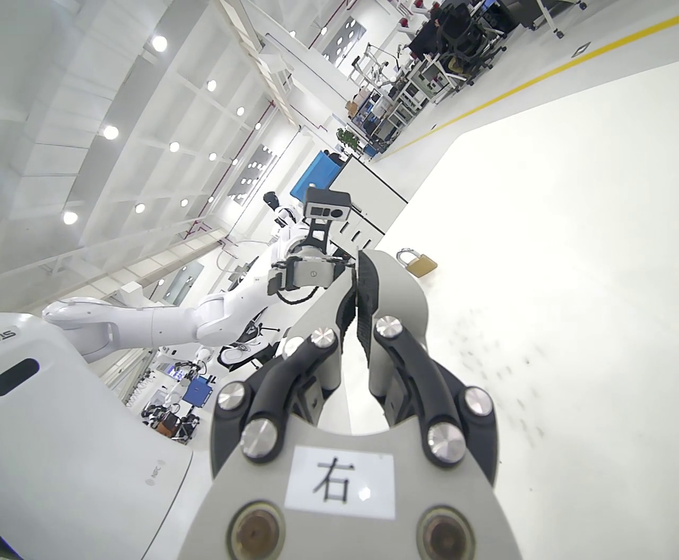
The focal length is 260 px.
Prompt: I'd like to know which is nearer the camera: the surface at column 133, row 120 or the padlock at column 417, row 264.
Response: padlock at column 417, row 264

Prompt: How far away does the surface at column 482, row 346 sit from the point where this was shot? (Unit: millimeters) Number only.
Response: 249

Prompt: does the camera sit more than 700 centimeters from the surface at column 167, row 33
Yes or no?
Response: no

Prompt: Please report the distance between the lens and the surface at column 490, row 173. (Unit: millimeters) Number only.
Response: 425

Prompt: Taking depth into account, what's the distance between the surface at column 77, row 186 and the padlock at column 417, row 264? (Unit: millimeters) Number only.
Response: 4712

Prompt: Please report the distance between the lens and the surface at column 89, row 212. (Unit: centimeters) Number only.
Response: 345.8

